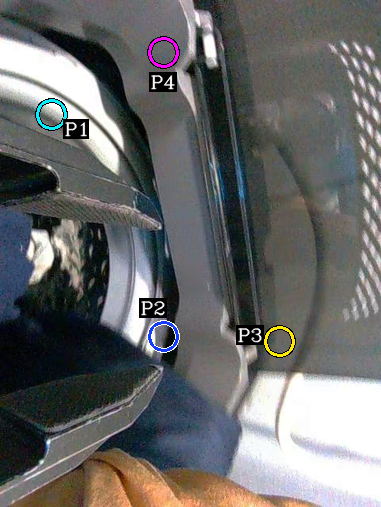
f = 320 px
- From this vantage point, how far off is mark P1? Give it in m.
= 0.345
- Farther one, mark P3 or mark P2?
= mark P2
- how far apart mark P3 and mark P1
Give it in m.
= 0.364
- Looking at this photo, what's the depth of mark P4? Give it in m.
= 0.270
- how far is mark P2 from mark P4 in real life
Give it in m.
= 0.346
